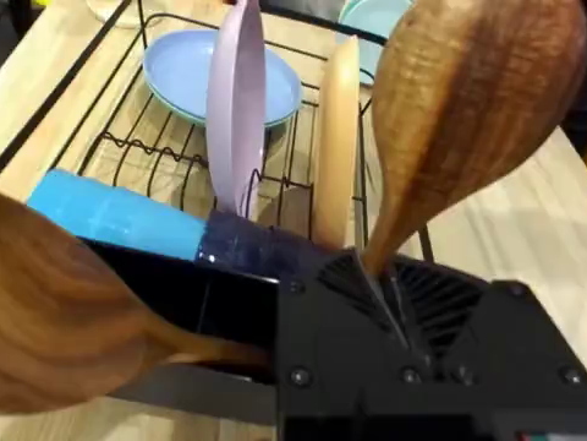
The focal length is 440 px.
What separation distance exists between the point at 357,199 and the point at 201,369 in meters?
0.314

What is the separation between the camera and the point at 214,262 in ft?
0.899

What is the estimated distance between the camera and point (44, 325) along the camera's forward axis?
0.413 ft

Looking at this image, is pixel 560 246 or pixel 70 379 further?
pixel 560 246

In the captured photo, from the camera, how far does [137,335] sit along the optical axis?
179 mm

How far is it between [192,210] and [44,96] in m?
0.214

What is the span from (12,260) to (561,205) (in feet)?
2.032

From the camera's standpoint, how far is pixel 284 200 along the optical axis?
0.446 m

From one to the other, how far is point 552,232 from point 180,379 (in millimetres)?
486

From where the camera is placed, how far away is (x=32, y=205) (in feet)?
0.871

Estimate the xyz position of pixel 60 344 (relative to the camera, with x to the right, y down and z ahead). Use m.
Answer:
(-0.069, 0.037, 0.127)

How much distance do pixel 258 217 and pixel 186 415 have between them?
0.188m

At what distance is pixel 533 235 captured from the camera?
1.722ft

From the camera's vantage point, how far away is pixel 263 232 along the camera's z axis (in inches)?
11.74

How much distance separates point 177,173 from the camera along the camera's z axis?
429mm

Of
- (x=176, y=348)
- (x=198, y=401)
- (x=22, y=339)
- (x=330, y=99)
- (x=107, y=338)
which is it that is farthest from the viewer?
(x=330, y=99)

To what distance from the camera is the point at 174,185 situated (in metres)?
0.416

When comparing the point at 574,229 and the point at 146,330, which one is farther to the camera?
the point at 574,229

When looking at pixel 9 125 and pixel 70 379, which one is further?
pixel 9 125

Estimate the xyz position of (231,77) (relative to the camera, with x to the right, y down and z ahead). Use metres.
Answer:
(-0.038, -0.088, 0.274)

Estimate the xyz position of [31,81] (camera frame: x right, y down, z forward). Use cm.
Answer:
(-28.1, -14.9, 46.4)

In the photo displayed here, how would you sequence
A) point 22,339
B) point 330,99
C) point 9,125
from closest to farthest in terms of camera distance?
point 22,339
point 330,99
point 9,125

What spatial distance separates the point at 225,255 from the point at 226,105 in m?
0.093
